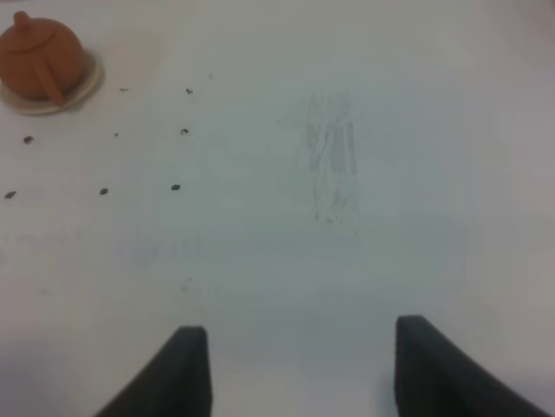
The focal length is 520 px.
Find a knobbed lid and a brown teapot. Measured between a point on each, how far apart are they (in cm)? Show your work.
Knobbed lid: at (29, 34), depth ≈ 51.2 cm
Brown teapot: at (41, 51), depth ≈ 50.7 cm
Offset across the image ≈ 2.3 cm
Depth offset = 51.2 - 50.7 = 0.5 cm
Distance = √(offset across the image² + depth offset²) = √(2.3² + 0.5²) = 2.4 cm
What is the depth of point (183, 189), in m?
0.47
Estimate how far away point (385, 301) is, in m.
0.38
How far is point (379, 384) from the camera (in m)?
0.34
